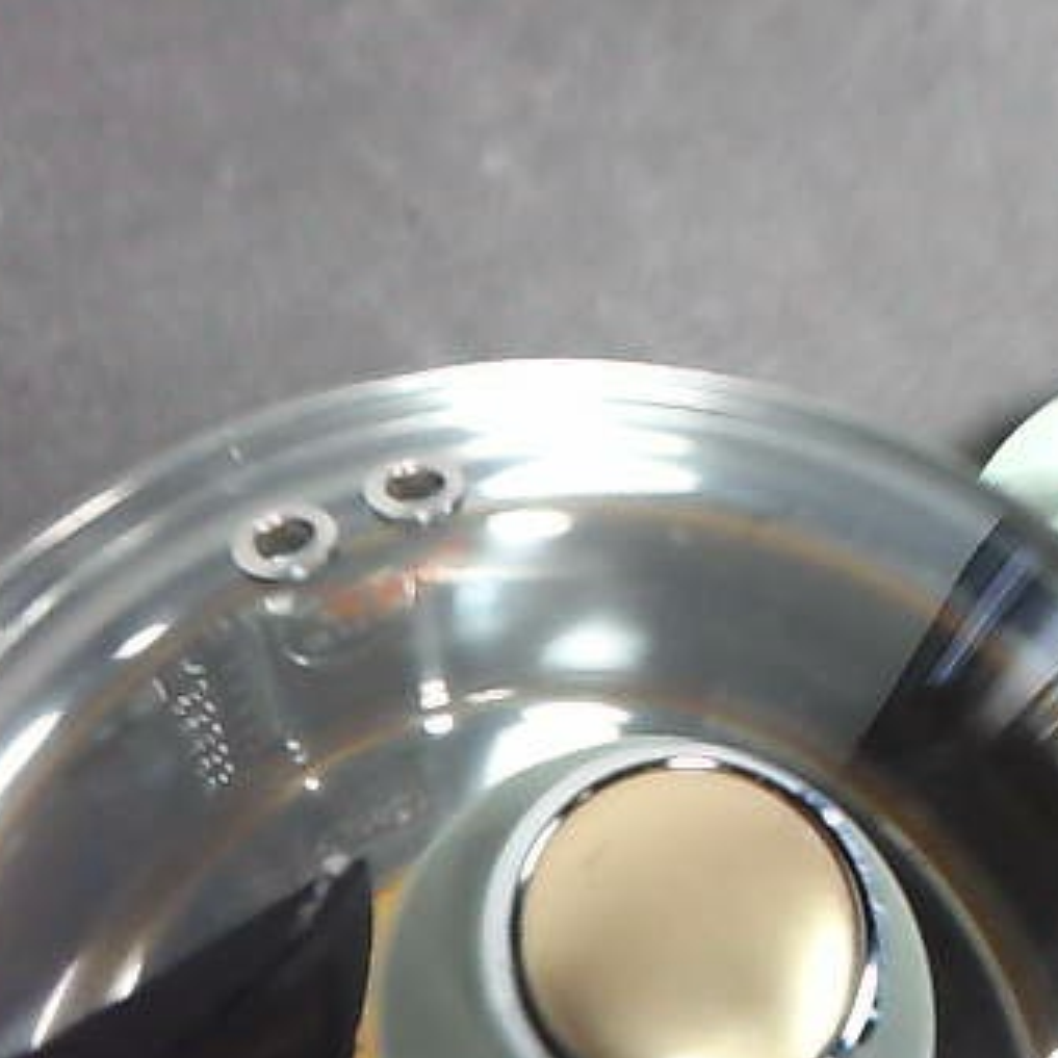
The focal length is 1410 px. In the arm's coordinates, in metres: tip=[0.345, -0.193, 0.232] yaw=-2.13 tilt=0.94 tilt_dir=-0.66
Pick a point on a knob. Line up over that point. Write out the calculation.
Knob: at (688, 947)
Going straight down, the gripper lands at: (694, 991)
Offset right in the picture ≈ 0.000 m
Offset up in the picture ≈ 0.004 m
Picture right, in the arm's axes = (cos(yaw), sin(yaw)) = (cos(-2.13), sin(-2.13)) = (-0.531, -0.848)
Picture up, in the arm's axes = (-sin(yaw), cos(yaw)) = (0.848, -0.531)
Move = offset right × picture right + offset up × picture up = 0.000 × (-0.531, -0.848) + 0.004 × (0.848, -0.531) = (0.003, -0.002) m
New position = tip + move = (0.345, -0.193) + (0.003, -0.002) = (0.348, -0.195) m
Length of the move = √(0.003² + (-0.002)²) = 0.004 m
Lined up before the move (within 0.02 m)? 0.004 < 0.02, so yes
